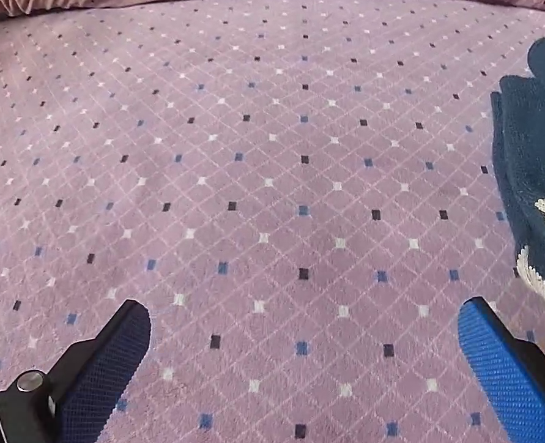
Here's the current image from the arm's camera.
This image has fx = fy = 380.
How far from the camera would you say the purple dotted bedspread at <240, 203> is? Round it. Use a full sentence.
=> From where the picture was taken, the purple dotted bedspread at <240, 203> is about 11 inches away.
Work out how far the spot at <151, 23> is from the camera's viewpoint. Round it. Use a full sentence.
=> The range from the camera to the spot at <151, 23> is 19 inches.
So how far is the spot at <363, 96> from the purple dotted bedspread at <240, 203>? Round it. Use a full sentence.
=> Taking depth into account, the spot at <363, 96> and the purple dotted bedspread at <240, 203> are 7 inches apart.
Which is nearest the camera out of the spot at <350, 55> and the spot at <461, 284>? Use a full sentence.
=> For the spot at <350, 55> versus the spot at <461, 284>, closer to the camera is the spot at <461, 284>.
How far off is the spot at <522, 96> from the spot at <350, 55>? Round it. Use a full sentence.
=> The distance from the spot at <350, 55> to the spot at <522, 96> is 8 inches.
